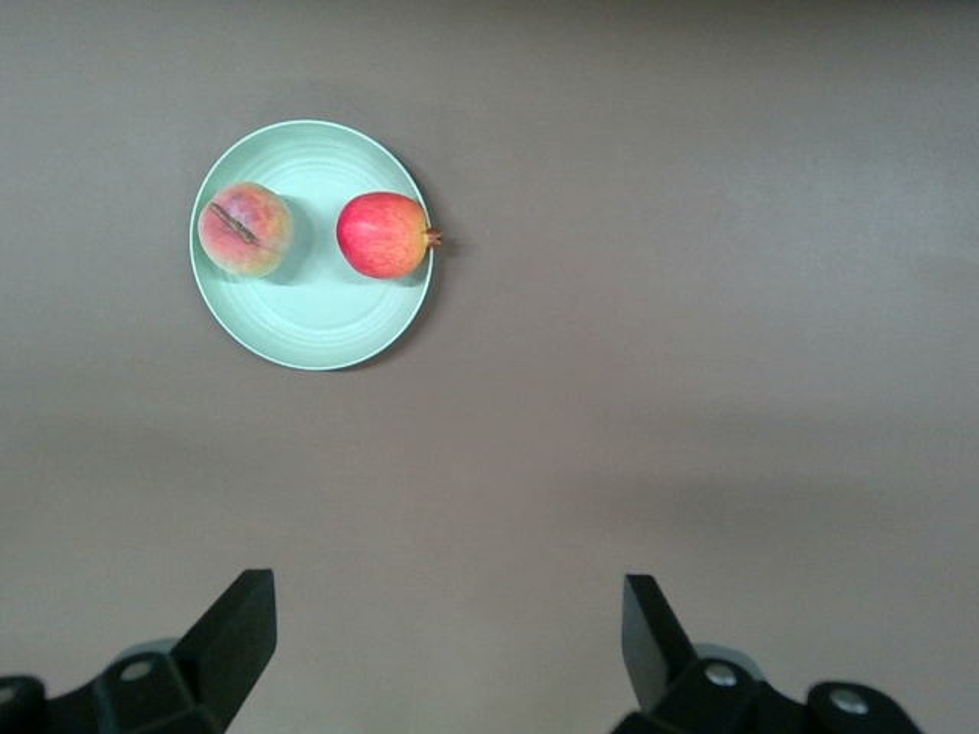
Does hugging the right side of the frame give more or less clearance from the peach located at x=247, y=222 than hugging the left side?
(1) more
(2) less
(1)
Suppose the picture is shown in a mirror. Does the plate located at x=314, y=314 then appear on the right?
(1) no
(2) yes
(2)
